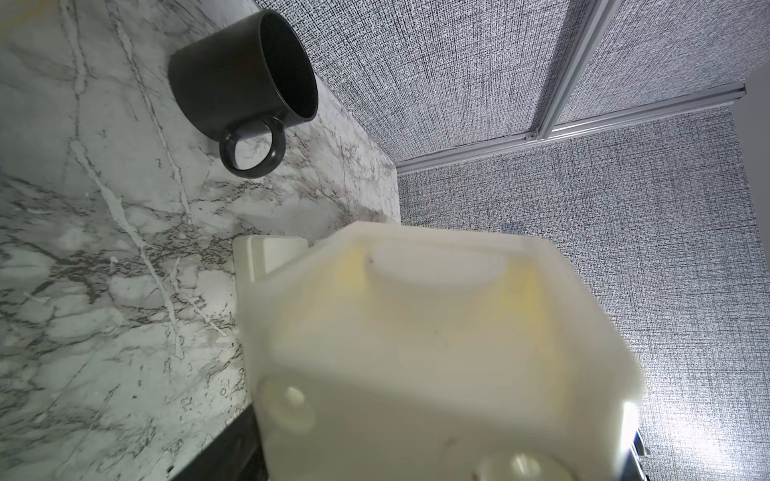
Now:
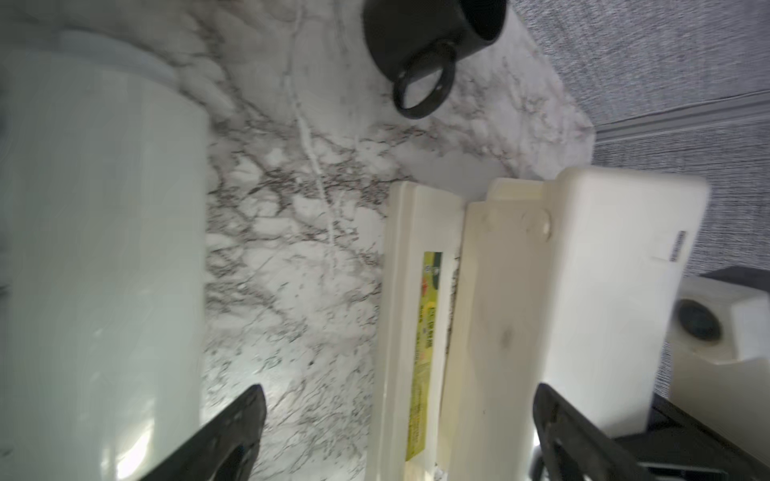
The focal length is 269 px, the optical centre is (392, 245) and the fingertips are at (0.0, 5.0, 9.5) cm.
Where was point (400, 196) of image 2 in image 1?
[248, 249]
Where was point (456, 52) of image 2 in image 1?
[283, 124]
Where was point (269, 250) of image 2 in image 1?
[81, 356]
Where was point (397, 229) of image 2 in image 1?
[250, 283]
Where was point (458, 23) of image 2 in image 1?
[279, 102]
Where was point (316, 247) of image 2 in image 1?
[153, 331]
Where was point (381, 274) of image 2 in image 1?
[239, 334]
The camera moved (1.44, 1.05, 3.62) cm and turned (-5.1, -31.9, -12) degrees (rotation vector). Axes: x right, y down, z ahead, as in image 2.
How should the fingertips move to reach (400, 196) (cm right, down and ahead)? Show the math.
In image 1: (248, 249)
Lens distortion: small, but non-square pixels can throw off triangulation
Depth by eye ~ 26.9 cm
Right of the camera ~ 0.7 cm
Down from the camera ~ -4.6 cm
From the fingertips = (right, down, depth) - fingertips = (0.7, -4.6, 26.9) - (0.0, 5.0, 9.5) = (0.7, -9.6, 17.4) cm
Is that point where the fingertips would close? no
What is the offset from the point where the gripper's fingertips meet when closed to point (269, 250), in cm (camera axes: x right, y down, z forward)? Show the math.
In image 1: (81, 356)
Lens distortion: small
Corrected for the turn = (81, 356) rotated by (5.1, 31.9, 12) degrees = (303, 266)
Disparity in x = 303 - 269 = 34 px
Pixels from centre = 303 - 392 = -89 px
Depth = (focal length * move right - pixels from centre * move ahead) / disparity = (269 * 1.44 - (-89) * 3.62) / 34 = (387.36 - (-322.18)) / 34 = 709.54 / 34 = 20.9 cm
Right of the camera = (x - centre x) * depth / focal length = (269 - 392) * 20.9 / 269 = -9.6 cm
Down from the camera = (y - centre y) * depth / focal length = (250 - 245) * 20.9 / 269 = 0.4 cm
From the fingertips = (right, down, depth) - fingertips = (-9.6, 0.4, 20.9) - (0.0, 5.0, 9.5) = (-9.6, -4.6, 11.4) cm
Is that point where the fingertips would close? no
